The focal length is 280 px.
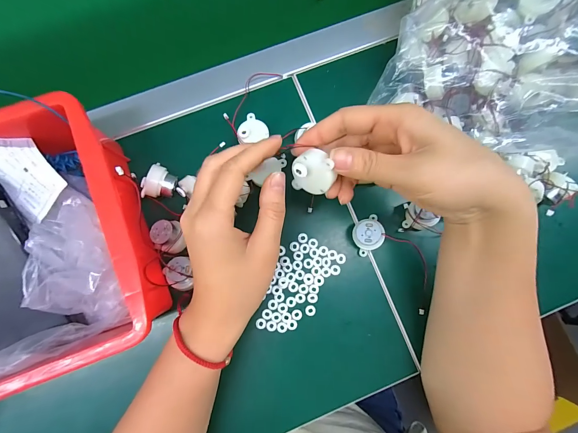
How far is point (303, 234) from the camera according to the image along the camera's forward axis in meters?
0.301

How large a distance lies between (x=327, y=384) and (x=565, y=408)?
4.227 feet

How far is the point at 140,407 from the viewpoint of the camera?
0.223 metres

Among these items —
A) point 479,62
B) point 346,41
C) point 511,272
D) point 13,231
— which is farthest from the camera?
point 346,41

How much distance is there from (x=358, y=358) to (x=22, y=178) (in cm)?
34.1

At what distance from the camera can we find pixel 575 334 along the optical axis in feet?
3.006

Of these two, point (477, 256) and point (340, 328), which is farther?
point (340, 328)

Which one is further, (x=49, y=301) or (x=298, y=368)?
(x=298, y=368)

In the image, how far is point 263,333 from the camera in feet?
0.951

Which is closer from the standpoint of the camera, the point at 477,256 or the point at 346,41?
the point at 477,256

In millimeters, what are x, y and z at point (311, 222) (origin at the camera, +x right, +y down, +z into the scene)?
(24, 7, 304)

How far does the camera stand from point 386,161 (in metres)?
0.183

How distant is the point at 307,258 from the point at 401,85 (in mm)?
195

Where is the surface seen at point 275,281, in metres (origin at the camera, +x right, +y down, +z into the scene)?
(-0.014, 0.068, 0.294)

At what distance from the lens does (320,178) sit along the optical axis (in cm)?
20.3

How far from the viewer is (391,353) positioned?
290 millimetres

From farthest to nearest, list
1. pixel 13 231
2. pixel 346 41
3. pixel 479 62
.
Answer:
pixel 346 41, pixel 479 62, pixel 13 231

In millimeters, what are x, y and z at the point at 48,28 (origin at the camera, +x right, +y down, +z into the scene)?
(-390, -306, 459)

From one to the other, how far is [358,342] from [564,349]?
0.732 meters

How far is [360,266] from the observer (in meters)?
0.301

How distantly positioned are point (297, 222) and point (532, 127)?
0.736 ft

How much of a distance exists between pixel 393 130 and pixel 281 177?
0.084 metres

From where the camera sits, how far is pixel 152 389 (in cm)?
22.5
